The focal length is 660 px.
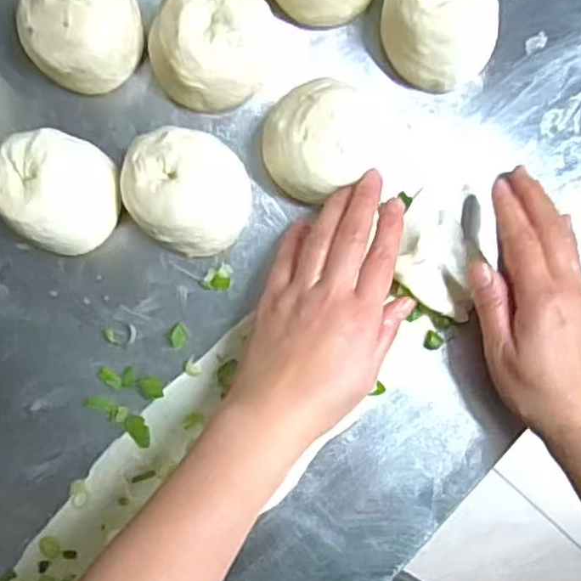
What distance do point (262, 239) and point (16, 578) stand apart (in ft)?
0.915

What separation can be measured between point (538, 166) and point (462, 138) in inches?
2.19

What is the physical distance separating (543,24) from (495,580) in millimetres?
1112

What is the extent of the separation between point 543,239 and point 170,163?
228 millimetres

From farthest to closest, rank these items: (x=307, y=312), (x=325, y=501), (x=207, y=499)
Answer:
(x=325, y=501) > (x=307, y=312) > (x=207, y=499)

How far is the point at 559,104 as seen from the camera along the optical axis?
471 mm

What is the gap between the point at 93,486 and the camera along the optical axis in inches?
16.78

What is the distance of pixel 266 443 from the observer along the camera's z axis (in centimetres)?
35.2

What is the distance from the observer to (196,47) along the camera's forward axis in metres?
0.423

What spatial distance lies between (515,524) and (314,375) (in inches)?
40.54

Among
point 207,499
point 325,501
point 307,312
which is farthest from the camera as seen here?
point 325,501

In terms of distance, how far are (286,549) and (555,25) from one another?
0.393 meters

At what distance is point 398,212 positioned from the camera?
421mm

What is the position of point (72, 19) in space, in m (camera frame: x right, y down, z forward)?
(-0.124, -0.148, 0.421)

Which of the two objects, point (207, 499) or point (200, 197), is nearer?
point (207, 499)

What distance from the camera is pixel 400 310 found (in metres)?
0.412

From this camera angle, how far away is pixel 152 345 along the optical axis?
1.439 ft

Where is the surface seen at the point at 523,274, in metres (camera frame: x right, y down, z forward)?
(0.140, -0.006, 0.403)

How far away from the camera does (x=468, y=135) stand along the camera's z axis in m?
0.468

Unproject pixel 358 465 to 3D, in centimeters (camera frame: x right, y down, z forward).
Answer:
(4.7, 12.1, 43.4)

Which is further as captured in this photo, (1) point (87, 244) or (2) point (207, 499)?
(1) point (87, 244)

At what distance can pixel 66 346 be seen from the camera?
44.0 centimetres

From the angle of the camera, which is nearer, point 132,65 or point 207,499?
point 207,499
